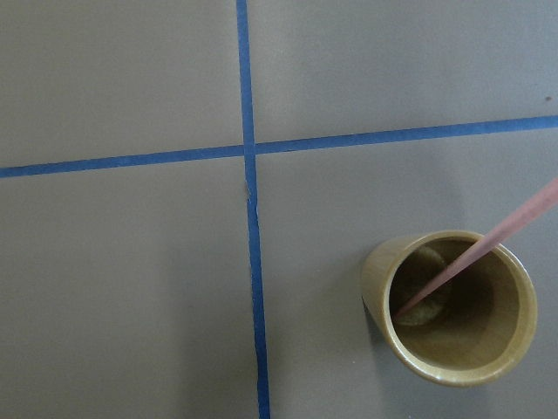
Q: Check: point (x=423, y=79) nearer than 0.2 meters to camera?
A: no
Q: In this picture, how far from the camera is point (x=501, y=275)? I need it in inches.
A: Around 9.3 inches.
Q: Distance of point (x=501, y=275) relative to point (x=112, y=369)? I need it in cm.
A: About 33.2 centimeters apart.
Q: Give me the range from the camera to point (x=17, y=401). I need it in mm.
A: Roughly 377 millimeters.
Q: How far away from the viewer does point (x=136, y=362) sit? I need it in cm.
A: Point (x=136, y=362) sits about 36.8 centimeters away.
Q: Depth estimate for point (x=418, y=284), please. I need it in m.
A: I'd say 0.338 meters.
